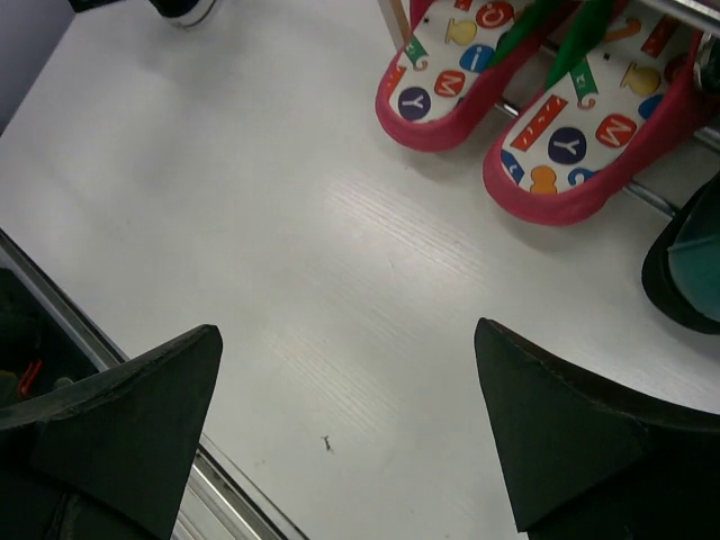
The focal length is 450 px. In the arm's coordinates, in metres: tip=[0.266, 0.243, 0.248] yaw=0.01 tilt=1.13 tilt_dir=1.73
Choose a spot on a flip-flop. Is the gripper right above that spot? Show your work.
Flip-flop: at (443, 81)
Spot straight below the gripper: (441, 358)
Error right in the picture: about 0.024 m
Error up in the picture: about 0.193 m
Picture right, in the arm's axes = (cos(yaw), sin(yaw)) = (cos(0.01), sin(0.01)) = (1.000, 0.010)
Picture up, in the arm's axes = (-sin(yaw), cos(yaw)) = (-0.010, 1.000)
Move = error right * picture right + error up * picture up = 0.024 * (1.000, 0.010) + 0.193 * (-0.010, 1.000) = (0.022, 0.193) m
Target = tip + move = (0.266, 0.243) + (0.022, 0.193) = (0.288, 0.436) m
Length of the move = sqrt(0.022^2 + 0.193^2) = 0.194 m
Lined up (within 0.02 m)? 0.194 >= 0.02, so no
